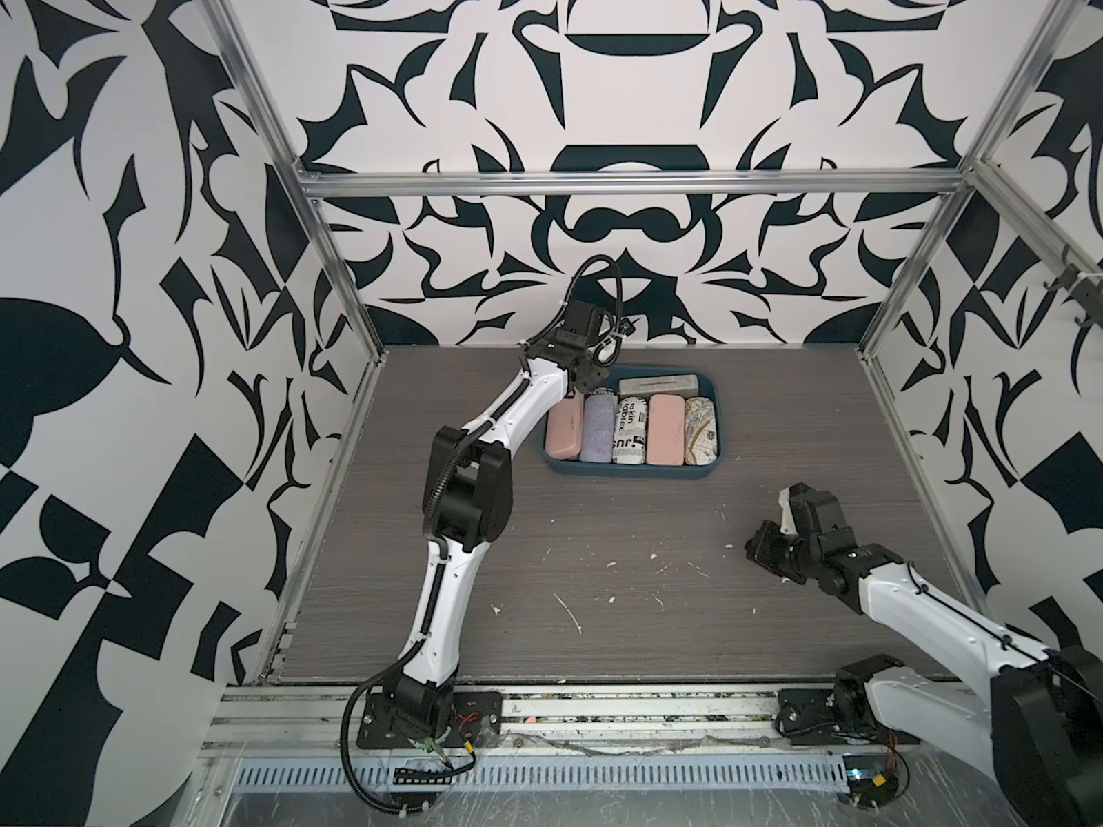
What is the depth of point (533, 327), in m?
1.237
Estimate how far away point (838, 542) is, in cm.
68.9
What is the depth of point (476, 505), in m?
0.600
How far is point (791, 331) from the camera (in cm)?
125.8
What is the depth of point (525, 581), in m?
0.907
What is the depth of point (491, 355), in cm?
123.0
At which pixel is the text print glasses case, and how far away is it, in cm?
(629, 438), 98.8 cm
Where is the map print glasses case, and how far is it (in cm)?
(701, 437), 99.0 cm
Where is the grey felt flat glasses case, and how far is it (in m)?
(687, 384), 1.052 m
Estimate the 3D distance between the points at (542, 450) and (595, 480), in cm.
12.0
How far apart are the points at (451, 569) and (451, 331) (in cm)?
73.9
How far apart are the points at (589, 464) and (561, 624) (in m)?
0.279
